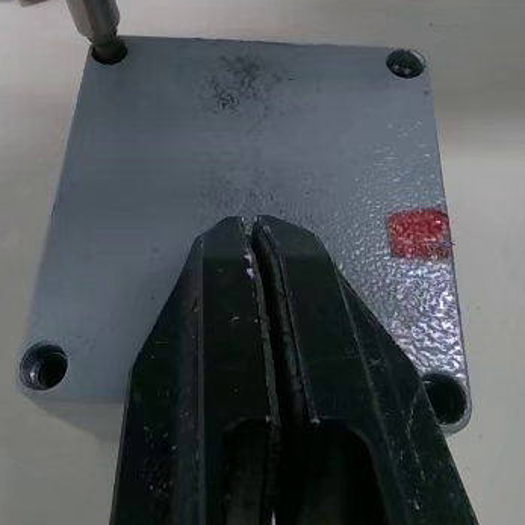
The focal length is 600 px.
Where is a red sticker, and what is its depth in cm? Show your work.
Location: (419, 235)
Edges: (388, 234), (450, 234)
Apparent span = 450 − 388 = 62 px
Actual span ≈ 1.1 cm
Distance from the camera = focal length × actual span ÷ apparent span = 600 × 1.1 ÷ 62 = 10.6 cm
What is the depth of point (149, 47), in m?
0.124
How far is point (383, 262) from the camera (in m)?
0.101
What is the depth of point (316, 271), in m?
0.079
